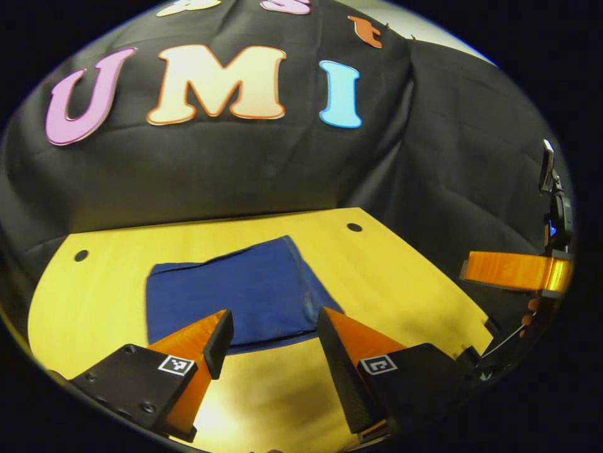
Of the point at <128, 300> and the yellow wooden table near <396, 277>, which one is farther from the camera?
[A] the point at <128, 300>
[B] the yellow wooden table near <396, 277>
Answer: B
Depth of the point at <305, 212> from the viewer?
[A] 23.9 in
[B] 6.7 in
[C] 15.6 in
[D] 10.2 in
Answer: A
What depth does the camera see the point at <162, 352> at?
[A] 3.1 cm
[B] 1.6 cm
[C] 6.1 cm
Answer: C
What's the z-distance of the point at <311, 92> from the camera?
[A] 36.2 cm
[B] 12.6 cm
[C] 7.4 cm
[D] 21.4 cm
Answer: A
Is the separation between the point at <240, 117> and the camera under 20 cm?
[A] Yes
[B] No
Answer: B
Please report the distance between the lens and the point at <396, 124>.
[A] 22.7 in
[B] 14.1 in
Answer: A
